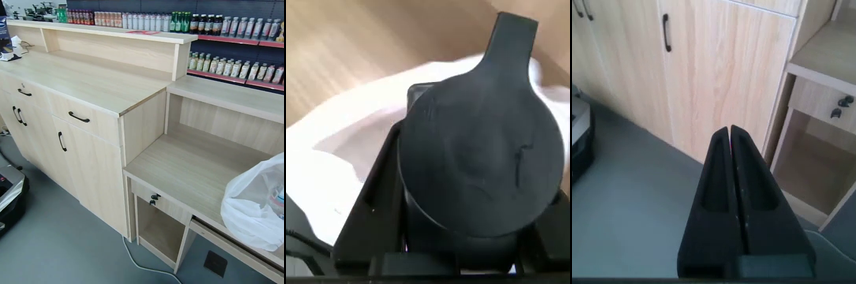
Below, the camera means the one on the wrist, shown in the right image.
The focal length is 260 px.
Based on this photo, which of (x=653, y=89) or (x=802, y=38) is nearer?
(x=802, y=38)

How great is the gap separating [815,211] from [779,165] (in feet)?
0.760

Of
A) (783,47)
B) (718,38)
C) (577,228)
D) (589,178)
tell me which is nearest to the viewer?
(783,47)

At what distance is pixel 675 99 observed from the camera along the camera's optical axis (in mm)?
1033

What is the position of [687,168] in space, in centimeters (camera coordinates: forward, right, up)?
(121.2, -12.6, -12.5)

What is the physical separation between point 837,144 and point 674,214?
2.640ft

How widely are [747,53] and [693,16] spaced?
19.7 cm

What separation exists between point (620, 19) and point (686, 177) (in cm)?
68.7

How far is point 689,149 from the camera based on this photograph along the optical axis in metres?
1.193

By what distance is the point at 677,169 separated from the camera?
1202mm

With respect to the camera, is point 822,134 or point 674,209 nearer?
point 674,209

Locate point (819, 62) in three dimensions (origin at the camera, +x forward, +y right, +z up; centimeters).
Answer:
(70.9, 28.3, 21.2)

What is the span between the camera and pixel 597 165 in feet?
3.910

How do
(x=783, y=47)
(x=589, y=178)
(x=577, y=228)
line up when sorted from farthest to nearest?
(x=589, y=178), (x=577, y=228), (x=783, y=47)

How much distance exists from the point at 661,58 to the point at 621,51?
0.217 metres

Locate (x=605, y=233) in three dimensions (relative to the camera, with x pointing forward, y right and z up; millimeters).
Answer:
(996, -428, -360)

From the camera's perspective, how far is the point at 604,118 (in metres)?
1.392

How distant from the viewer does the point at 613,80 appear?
3.925 ft

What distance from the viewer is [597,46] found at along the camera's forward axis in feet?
3.611

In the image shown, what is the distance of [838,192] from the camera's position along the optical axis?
3.487 feet

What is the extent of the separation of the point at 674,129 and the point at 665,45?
40.0cm

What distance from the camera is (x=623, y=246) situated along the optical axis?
0.967 meters

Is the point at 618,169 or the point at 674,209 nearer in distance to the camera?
the point at 674,209
